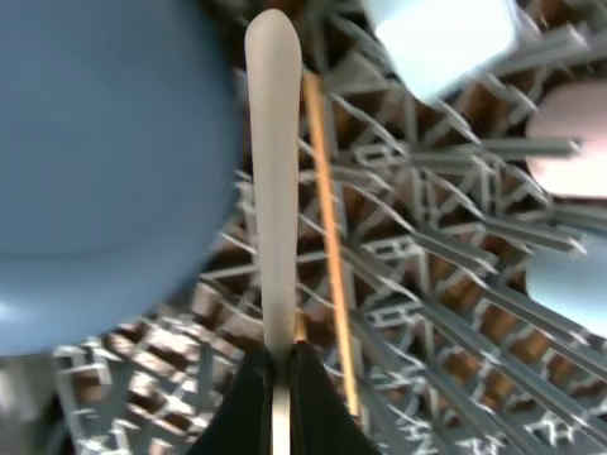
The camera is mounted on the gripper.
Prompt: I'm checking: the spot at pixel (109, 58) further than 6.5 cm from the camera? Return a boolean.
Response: true

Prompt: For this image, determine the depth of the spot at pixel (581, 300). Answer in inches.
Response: approx. 10.3 in

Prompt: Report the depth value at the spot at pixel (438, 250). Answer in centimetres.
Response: approx. 25.8 cm

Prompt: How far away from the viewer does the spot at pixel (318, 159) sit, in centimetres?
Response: approx. 26.4 cm

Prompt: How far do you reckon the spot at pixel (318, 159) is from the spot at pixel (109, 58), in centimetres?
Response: approx. 14.1 cm

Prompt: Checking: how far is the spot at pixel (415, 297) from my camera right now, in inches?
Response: approx. 11.8 in

